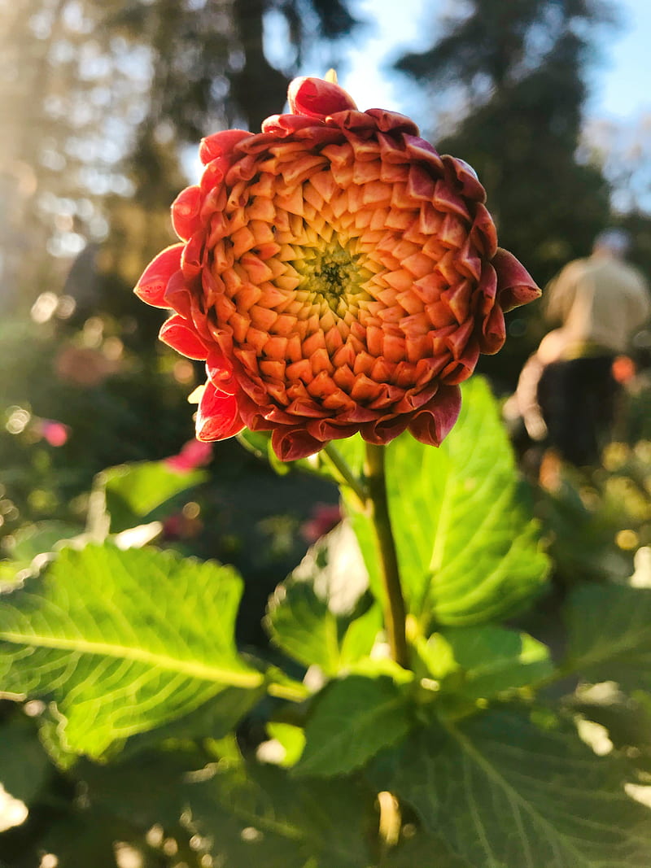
**How broad is the green leaf located at (459, 521)? A rough figure will do. Don't use digits.**
Seventy-six millimetres.

**Grasp planning: width of the yellow flower center located at (330, 273)? A rough figure will do. Don't use digits.**
Seventeen millimetres.

**need width of the layered petal spiral located at (334, 276)
A rough figure will do. Don't use digits.**
Eighty-five millimetres.

